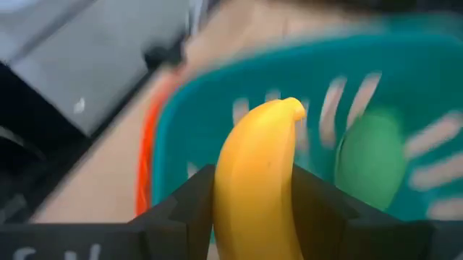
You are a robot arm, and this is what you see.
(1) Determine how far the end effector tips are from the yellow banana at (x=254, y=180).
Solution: It measures 0.022 meters.
